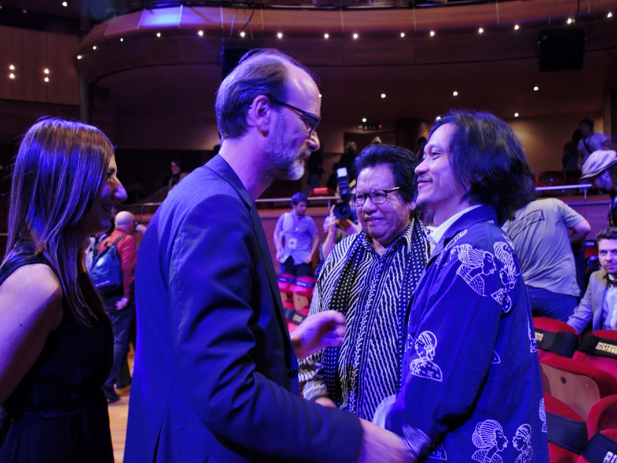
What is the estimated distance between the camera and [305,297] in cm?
543

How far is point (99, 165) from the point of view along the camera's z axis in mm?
1385

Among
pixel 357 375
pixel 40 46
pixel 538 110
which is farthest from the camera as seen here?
pixel 538 110

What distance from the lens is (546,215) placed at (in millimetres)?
3725

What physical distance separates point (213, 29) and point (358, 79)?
9.76ft

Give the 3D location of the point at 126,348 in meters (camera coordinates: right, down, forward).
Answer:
(-1.53, 0.98, 4.65)

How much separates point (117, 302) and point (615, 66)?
9.69 metres

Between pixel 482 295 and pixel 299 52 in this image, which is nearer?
pixel 482 295

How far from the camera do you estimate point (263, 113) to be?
1.11 m

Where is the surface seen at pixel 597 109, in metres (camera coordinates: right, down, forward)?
(7.17, -3.02, 13.77)

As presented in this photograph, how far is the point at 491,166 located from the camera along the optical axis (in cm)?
126

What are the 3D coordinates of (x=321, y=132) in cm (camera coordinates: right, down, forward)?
(35, -273, 1531)

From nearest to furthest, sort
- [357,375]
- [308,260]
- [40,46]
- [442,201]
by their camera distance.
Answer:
[442,201] → [357,375] → [308,260] → [40,46]

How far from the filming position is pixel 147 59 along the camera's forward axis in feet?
31.9

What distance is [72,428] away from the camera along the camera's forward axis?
4.17ft

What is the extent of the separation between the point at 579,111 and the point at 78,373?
15109mm

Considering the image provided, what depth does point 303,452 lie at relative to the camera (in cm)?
89

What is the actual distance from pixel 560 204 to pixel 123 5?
8.82 metres

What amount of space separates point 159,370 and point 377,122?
14490 millimetres

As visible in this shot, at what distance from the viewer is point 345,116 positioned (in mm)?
14322

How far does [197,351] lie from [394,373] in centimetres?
81

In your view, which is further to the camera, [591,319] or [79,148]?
[591,319]

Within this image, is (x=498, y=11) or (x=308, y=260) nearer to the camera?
(x=308, y=260)
